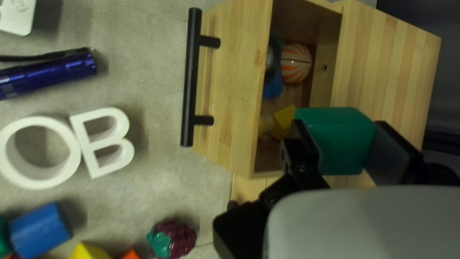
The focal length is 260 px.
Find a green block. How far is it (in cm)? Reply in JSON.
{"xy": [341, 127], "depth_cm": 14.8}
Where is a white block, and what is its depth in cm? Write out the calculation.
Pixel: (101, 165)
Opposite edges: (95, 109), (117, 170)
Apparent size = sqrt((117 - 95)^2 + (170 - 109)^2) = 65 px
True size ≈ 6.5 cm
Distance = focal length * true size / apparent size = 260 * 6.5 / 65 = 26.0 cm
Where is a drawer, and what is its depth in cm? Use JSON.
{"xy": [347, 32], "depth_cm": 23.0}
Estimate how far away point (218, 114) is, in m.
0.250
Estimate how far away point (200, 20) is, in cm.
23.8
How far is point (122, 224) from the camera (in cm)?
31.5
